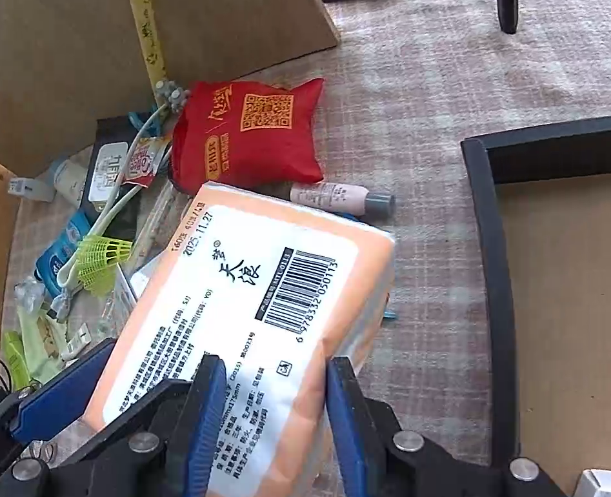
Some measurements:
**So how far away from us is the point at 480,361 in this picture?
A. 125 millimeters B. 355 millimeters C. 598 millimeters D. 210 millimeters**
D

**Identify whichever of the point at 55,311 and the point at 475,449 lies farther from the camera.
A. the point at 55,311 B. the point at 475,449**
A

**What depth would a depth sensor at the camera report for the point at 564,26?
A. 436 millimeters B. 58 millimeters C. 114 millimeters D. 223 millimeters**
D

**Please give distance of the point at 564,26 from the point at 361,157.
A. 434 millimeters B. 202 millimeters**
B

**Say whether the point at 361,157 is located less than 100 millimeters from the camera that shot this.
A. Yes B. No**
B

